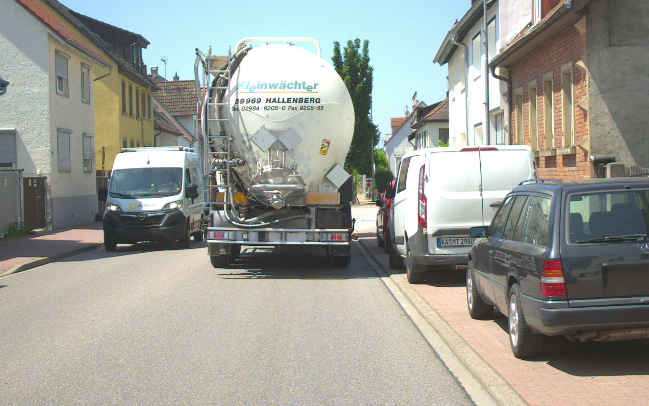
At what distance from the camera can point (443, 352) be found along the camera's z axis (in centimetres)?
1062

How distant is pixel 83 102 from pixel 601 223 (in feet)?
118

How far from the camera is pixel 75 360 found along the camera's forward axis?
987 centimetres

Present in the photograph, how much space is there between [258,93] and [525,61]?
1357 cm

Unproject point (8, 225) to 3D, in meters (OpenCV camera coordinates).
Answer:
(-8.73, 0.74, 32.26)

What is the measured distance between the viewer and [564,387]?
8.44m

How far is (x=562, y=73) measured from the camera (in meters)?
24.8

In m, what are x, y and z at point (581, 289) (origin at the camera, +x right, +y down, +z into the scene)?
(1.91, 0.66, 8.55)

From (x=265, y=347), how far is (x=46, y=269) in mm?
11892

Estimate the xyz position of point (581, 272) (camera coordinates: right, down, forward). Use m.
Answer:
(1.92, 0.54, 8.59)

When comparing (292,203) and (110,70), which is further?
(110,70)

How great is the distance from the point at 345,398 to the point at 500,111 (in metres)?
23.2

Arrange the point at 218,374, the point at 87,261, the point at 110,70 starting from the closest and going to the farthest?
the point at 218,374 → the point at 87,261 → the point at 110,70

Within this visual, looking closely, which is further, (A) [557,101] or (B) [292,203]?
(A) [557,101]

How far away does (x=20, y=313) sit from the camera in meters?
14.1

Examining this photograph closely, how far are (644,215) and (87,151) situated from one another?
3615 cm

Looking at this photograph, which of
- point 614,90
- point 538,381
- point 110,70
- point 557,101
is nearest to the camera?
point 538,381

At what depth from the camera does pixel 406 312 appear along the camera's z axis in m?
13.8

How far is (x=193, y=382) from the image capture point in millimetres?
8881

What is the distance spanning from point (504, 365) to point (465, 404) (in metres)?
1.52

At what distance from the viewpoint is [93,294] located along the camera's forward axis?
16312 mm

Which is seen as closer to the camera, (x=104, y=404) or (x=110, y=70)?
(x=104, y=404)

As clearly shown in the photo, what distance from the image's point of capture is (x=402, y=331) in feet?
39.6
